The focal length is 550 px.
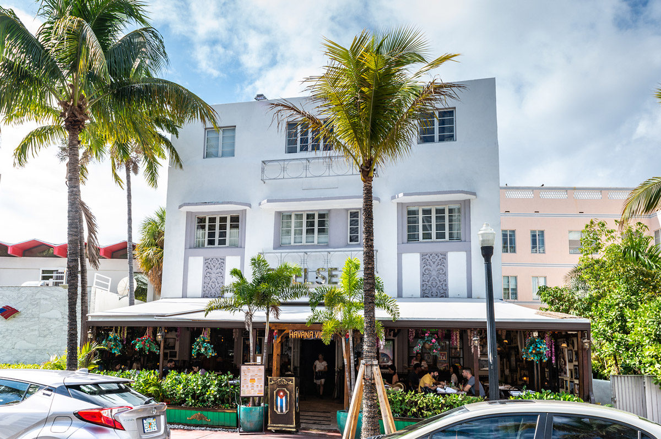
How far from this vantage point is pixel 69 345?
1191 cm

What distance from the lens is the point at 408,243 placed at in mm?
16031

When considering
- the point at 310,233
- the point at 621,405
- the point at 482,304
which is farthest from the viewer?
the point at 310,233

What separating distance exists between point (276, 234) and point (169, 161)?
4.47 meters

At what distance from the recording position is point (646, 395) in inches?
443

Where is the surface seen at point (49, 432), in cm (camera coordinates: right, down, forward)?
(-329, 249, 646)

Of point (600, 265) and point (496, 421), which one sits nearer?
point (496, 421)

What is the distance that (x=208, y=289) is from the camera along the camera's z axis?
17281 mm

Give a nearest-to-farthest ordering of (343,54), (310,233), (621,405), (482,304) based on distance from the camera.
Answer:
(343,54)
(621,405)
(482,304)
(310,233)

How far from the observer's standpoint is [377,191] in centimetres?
1648

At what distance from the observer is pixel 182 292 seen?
57.2 feet

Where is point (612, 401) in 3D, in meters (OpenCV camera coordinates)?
(6.10, 3.94, 11.93)

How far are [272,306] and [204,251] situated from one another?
521 cm

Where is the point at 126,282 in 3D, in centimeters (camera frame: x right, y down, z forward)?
(-811, 252, 2198)

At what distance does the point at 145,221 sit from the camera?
23922 mm

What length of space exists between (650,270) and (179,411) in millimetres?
12639

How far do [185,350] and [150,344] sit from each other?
3.63 meters

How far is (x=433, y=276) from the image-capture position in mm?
15719

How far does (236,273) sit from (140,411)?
6369 mm

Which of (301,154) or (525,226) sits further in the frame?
(525,226)

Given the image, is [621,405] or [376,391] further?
[621,405]

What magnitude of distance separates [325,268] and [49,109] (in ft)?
27.2

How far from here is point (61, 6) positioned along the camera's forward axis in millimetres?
12102
